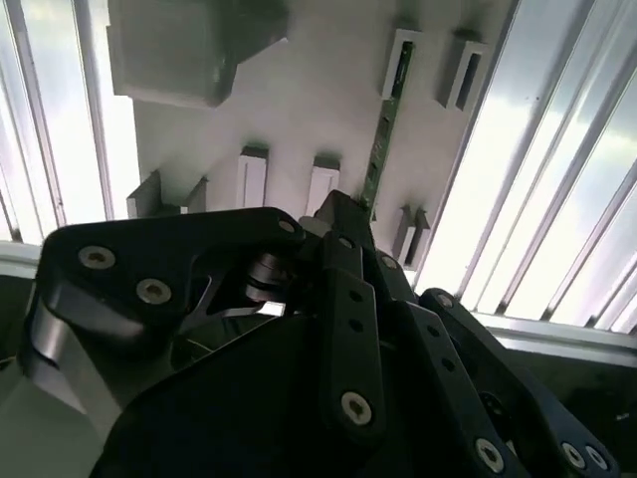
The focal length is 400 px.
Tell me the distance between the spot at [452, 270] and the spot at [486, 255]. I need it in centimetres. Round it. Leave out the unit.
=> 3
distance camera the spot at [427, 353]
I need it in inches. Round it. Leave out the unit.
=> 3
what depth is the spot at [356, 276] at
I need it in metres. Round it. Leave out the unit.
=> 0.11
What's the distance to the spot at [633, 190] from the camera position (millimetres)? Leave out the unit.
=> 266
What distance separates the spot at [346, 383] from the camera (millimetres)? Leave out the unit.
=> 68
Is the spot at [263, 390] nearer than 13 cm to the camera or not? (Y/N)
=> Y.
